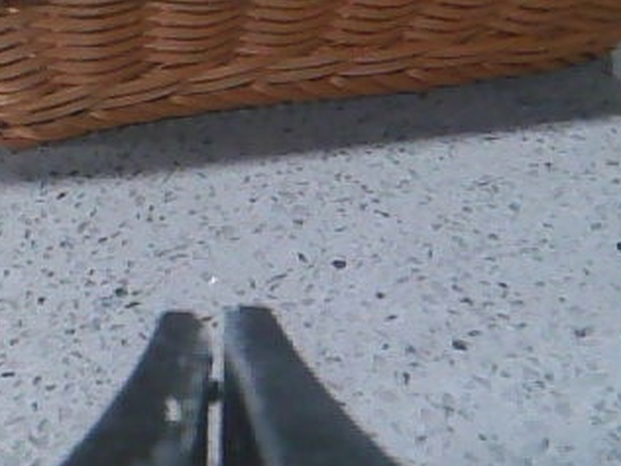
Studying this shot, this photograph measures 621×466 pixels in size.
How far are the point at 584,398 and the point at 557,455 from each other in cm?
1.4

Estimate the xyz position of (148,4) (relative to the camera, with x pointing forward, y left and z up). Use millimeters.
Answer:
(194, 33, 47)

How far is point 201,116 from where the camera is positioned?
0.240 m

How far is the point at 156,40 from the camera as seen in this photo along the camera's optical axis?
208 mm

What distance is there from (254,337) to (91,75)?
0.123 metres

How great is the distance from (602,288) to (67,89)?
0.120 m

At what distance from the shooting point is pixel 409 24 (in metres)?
0.223

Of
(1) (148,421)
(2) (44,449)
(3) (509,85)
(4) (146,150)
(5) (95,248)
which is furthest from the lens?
(3) (509,85)

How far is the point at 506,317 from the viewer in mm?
192

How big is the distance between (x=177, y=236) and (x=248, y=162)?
31 mm

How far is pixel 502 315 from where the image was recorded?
0.192 metres

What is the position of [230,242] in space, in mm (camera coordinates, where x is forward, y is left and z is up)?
(204, 17, -2)

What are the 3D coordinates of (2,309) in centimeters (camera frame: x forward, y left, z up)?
(18.6, 6.0, -1.5)

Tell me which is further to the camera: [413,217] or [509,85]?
[509,85]

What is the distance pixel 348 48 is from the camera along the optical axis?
0.228m

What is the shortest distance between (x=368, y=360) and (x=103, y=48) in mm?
86

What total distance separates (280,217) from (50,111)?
0.058 meters

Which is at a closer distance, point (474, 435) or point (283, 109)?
point (474, 435)

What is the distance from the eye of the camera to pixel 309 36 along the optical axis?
219 millimetres

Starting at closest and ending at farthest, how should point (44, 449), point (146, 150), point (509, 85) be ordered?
point (44, 449)
point (146, 150)
point (509, 85)

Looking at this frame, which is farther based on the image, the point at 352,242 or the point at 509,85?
the point at 509,85

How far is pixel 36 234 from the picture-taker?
20.3cm

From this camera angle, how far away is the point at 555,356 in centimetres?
18.5
